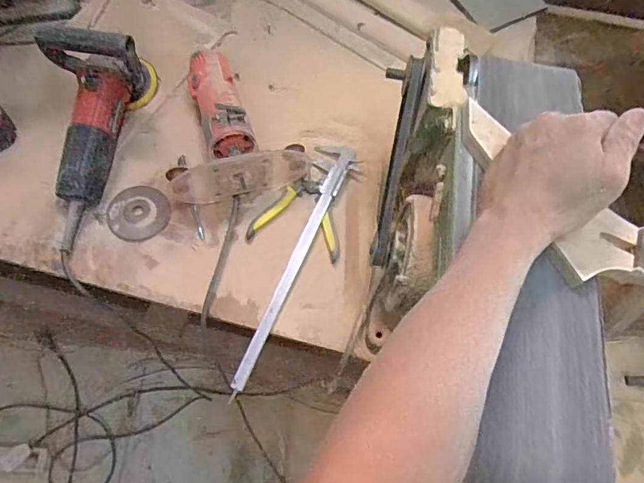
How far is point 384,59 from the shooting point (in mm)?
834

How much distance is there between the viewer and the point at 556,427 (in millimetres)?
351

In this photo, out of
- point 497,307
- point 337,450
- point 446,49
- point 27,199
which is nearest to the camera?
point 337,450

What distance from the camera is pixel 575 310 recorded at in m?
0.39

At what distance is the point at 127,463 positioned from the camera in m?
1.16

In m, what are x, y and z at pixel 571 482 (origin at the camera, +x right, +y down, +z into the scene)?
(0.174, 0.168, 0.343)

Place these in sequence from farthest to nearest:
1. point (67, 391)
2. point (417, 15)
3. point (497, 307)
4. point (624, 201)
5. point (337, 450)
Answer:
point (67, 391)
point (624, 201)
point (417, 15)
point (497, 307)
point (337, 450)

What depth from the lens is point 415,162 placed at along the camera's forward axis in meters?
0.56

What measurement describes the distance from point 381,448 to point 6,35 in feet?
3.00

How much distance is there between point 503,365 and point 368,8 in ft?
2.38

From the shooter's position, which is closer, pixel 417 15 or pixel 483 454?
pixel 483 454

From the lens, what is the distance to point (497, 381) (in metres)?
0.36

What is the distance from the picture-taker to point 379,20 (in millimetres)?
854

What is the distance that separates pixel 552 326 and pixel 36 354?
1.27 metres

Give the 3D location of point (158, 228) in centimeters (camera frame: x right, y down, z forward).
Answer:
(-23.3, -1.9, 66.8)

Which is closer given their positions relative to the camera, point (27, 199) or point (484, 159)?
point (484, 159)

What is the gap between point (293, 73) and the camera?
2.664 feet

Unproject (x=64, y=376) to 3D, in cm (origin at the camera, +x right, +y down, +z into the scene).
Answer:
(-67.0, 35.0, 121.2)

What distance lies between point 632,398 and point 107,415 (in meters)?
1.41

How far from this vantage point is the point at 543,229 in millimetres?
349

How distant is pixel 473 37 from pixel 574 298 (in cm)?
57.3

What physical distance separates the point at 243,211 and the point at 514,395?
446 millimetres

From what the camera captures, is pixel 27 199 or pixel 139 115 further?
pixel 139 115
